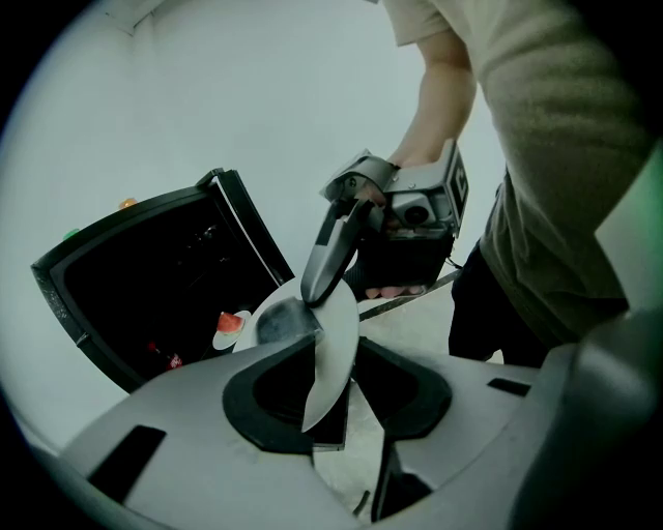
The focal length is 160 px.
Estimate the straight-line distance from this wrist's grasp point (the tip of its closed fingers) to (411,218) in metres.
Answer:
0.105

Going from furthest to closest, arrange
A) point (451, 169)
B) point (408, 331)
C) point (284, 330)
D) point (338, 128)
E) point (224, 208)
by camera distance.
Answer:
1. point (408, 331)
2. point (338, 128)
3. point (224, 208)
4. point (284, 330)
5. point (451, 169)

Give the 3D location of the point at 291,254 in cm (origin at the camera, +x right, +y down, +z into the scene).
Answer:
(-21.8, -4.8, 76.7)

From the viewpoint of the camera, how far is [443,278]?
1030mm

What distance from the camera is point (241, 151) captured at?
521 millimetres

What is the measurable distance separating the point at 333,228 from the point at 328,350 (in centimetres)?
9.4

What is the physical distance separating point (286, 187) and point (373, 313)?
3.097 feet

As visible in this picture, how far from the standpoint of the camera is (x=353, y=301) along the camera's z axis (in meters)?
0.110

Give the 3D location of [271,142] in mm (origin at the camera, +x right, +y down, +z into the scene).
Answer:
(-263, -507, 530)

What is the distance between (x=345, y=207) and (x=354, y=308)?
0.092m

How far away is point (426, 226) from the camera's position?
0.392ft

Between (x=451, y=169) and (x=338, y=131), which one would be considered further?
(x=338, y=131)

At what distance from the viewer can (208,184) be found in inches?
10.51

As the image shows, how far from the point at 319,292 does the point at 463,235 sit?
1122 millimetres

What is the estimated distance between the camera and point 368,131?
1.839ft

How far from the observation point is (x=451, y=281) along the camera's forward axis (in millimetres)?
1050

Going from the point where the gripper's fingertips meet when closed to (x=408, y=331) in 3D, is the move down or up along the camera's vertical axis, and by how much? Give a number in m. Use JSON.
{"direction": "down", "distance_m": 0.381}

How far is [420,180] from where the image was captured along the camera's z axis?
0.098 metres

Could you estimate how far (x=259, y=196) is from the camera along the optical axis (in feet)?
2.044

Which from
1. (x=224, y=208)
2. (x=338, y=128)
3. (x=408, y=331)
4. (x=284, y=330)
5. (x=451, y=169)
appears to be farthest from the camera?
(x=408, y=331)

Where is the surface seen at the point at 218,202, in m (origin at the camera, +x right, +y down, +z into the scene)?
(-0.262, -0.137, 0.290)

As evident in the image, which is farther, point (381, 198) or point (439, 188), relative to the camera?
point (381, 198)

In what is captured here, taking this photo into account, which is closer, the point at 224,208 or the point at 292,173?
the point at 224,208

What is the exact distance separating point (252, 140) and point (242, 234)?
0.498 m

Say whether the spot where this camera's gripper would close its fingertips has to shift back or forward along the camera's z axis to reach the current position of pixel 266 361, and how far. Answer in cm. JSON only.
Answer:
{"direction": "back", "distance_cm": 4.9}

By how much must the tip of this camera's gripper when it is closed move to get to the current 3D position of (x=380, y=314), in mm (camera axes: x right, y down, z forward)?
(322, 314, 969)

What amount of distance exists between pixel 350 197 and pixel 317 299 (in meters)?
0.105
